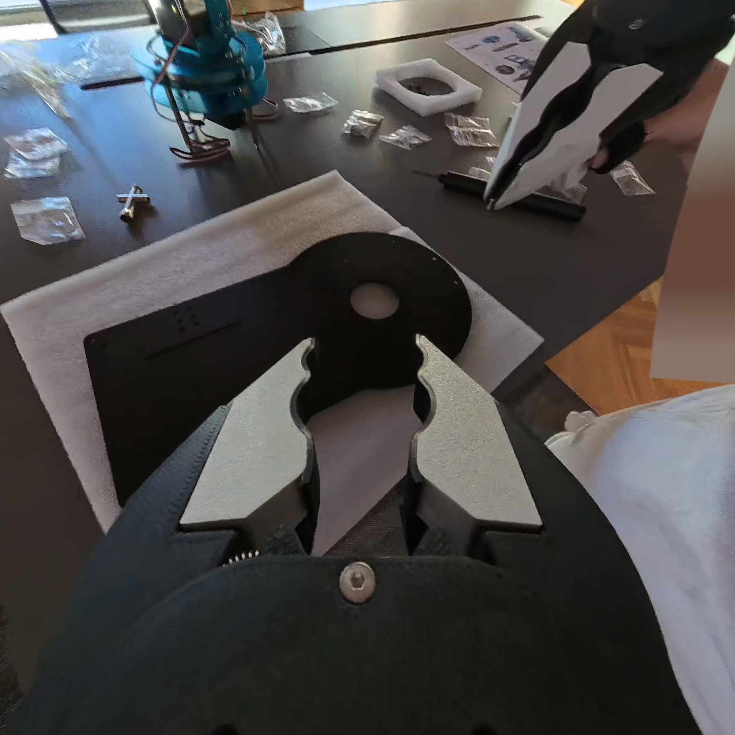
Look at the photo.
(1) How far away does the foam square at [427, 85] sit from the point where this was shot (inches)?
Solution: Approx. 18.5 inches.
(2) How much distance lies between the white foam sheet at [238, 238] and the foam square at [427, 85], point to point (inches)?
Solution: Approx. 16.6 inches.
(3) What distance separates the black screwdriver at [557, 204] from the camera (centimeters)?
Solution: Approx. 33.3 centimeters.
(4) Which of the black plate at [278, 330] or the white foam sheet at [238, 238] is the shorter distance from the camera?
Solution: The black plate.
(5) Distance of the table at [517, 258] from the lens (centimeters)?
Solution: Approx. 30.4 centimeters.
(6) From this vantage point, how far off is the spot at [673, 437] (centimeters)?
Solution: Approx. 15.5 centimeters.
